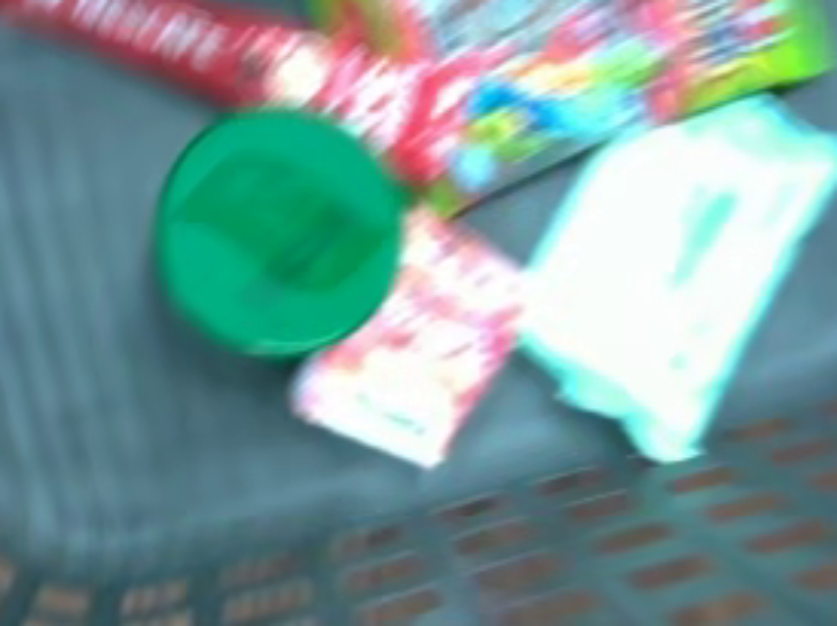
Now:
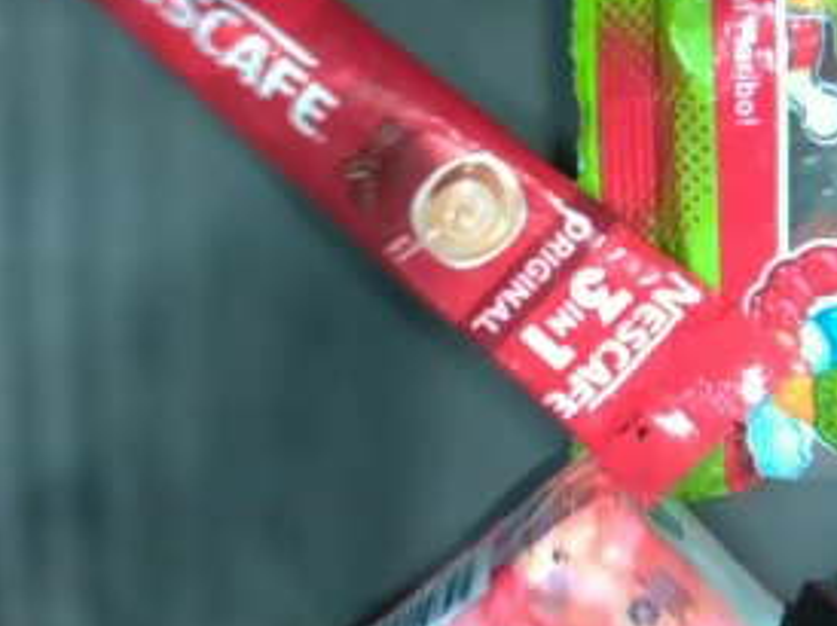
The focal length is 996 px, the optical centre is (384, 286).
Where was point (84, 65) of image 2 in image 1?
[71, 85]
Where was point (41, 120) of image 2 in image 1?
[53, 120]
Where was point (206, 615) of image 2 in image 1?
[212, 388]
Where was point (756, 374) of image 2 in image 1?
[451, 128]
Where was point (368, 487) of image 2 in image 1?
hidden
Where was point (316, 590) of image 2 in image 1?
hidden
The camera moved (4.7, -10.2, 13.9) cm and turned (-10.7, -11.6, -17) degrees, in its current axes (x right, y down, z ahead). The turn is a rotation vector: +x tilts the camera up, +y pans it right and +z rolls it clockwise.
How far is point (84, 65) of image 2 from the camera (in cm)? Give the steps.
In image 1: (71, 85)
Lens distortion: small
Corrected for the turn = (71, 85) rotated by (10.7, 11.6, 17) degrees = (368, -162)
Shift in x = 368 − 84 = 284 px
Pixels from centre = 368 − 384 = -16 px
Depth = (focal length × move right − pixels from centre × move ahead) ÷ shift = (996 × 4.7 − (-16) × 13.9) ÷ 284 = (4681.2 − (-222.4)) ÷ 284 = 4903.6 ÷ 284 = 17.3 cm
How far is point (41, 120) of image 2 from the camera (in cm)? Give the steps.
In image 1: (53, 120)
Lens distortion: small
Corrected for the turn = (53, 120) rotated by (10.7, 11.6, 17) degrees = (342, -130)
Shift in x = 342 − 41 = 301 px
Pixels from centre = 342 − 384 = -42 px
Depth = (focal length × move right − pixels from centre × move ahead) ÷ shift = (996 × 4.7 − (-42) × 13.9) ÷ 301 = (4681.2 − (-583.8)) ÷ 301 = 5265 ÷ 301 = 17.5 cm
